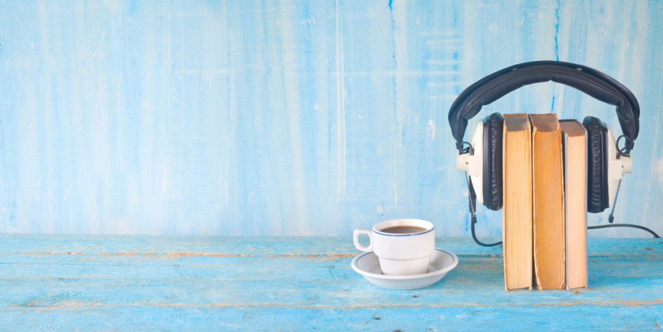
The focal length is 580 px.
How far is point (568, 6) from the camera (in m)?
0.919
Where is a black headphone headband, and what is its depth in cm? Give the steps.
Position in the image: (539, 76)
Edges: (458, 95), (632, 93)
Size in pixels = √((632 − 458)² + (95 − 93)²) = 174 px
Real size ≈ 18.8 cm
Distance from the camera = focal length × real size / size in pixels = 580 × 18.8 / 174 = 62.7 cm
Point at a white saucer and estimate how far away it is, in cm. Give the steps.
Position in the image: (405, 282)
Edges: (355, 270), (456, 266)
Size in pixels = √((456 − 355)² + (270 − 266)²) = 101 px
Real size ≈ 11.4 cm
Distance from the camera = focal length × real size / size in pixels = 580 × 11.4 / 101 = 65.5 cm
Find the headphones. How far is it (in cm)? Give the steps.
Position in the image: (494, 125)
Edges: (452, 133), (639, 129)
Size in pixels = √((639 − 452)² + (133 − 129)²) = 187 px
Real size ≈ 20.1 cm
Distance from the camera = focal length × real size / size in pixels = 580 × 20.1 / 187 = 62.3 cm
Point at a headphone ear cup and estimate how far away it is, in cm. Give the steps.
Position in the image: (493, 161)
Edges: (493, 113), (493, 210)
Size in pixels = 210 − 113 = 97 px
Real size ≈ 10.4 cm
Distance from the camera = focal length × real size / size in pixels = 580 × 10.4 / 97 = 62.2 cm
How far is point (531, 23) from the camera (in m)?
0.927
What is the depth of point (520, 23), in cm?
92.7
